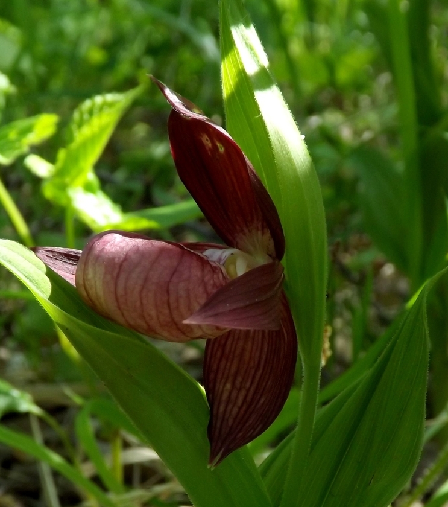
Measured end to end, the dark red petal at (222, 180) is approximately 2.0 inches.
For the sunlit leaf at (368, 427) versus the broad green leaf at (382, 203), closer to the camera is the sunlit leaf.
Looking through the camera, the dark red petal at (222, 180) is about 8.1 inches away.
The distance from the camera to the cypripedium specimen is 7.7 inches.
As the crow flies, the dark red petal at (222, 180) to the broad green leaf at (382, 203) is 7.6 inches.
